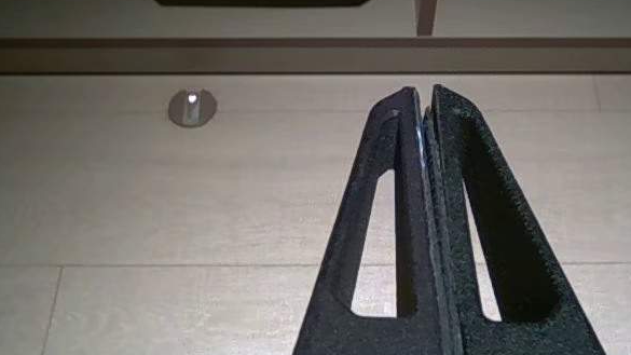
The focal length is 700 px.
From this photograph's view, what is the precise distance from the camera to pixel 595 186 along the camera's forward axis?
2.615 feet

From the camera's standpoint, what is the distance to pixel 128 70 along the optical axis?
88.4 centimetres

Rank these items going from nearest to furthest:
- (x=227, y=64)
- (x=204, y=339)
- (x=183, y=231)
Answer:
(x=204, y=339) → (x=183, y=231) → (x=227, y=64)

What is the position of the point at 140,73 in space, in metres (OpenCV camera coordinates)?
(-0.217, -0.132, 0.894)

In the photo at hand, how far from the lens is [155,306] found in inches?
30.26

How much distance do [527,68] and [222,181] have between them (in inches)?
15.68

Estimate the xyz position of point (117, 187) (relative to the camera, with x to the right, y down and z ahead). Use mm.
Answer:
(-227, 10, 833)

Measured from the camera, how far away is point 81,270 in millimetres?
791

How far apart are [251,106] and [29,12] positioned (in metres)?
0.287

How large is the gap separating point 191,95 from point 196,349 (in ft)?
1.019

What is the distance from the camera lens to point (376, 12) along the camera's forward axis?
0.830 m

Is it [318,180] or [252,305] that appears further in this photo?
[318,180]

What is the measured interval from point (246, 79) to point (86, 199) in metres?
0.237

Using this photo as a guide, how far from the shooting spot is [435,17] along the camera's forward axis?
0.822m

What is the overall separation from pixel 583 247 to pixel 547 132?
149mm

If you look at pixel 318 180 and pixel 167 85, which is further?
pixel 167 85

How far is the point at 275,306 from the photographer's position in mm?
761

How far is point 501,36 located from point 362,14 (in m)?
0.165

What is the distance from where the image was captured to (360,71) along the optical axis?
0.874 meters

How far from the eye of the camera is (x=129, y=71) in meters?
0.889

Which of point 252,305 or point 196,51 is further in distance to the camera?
point 196,51

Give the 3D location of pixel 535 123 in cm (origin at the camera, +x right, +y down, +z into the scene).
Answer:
(26.9, -6.6, 83.8)

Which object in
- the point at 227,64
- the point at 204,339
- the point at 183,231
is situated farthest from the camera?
the point at 227,64
